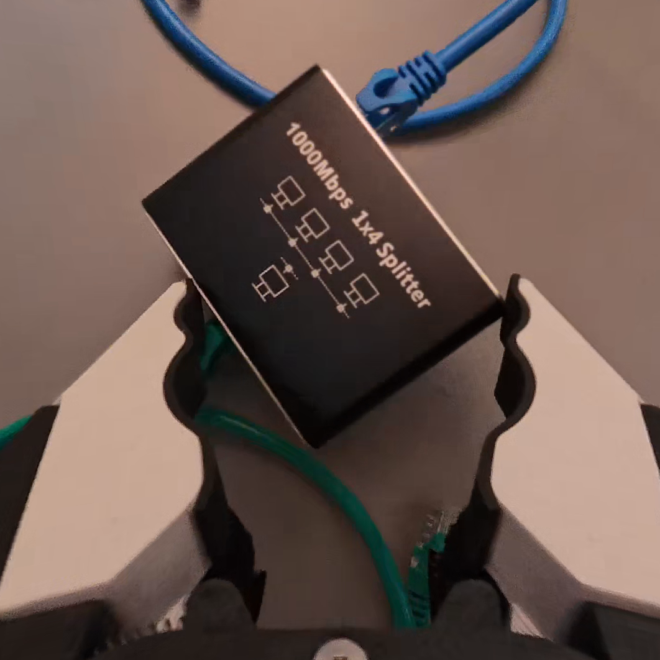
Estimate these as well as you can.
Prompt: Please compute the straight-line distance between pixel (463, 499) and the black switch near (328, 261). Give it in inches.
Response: It comes to 4.1 in.

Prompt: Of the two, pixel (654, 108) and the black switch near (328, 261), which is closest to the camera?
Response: That would be the black switch near (328, 261).

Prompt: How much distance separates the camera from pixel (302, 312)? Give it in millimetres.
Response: I'd say 125 mm.

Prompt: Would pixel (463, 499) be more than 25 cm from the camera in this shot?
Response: No

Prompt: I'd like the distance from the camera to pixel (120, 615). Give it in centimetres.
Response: About 6.5 cm.

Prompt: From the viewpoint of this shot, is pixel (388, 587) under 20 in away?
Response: Yes

